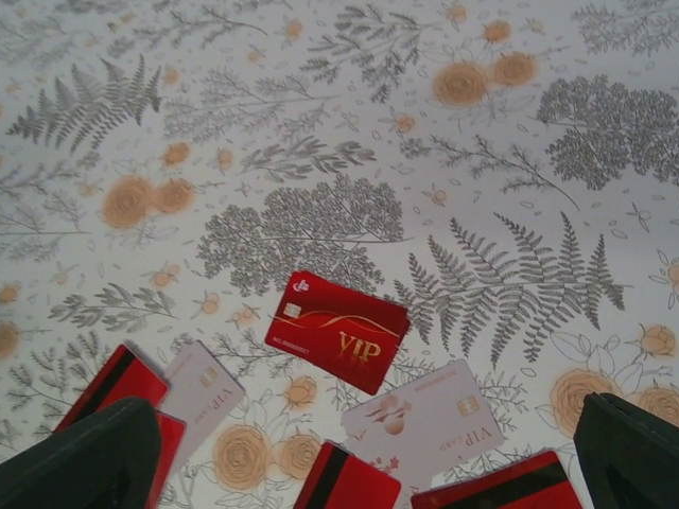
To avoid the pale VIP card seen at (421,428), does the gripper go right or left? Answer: left
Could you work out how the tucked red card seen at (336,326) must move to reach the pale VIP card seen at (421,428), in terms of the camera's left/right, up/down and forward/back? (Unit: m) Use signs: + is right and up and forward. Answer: (+0.053, -0.059, -0.027)
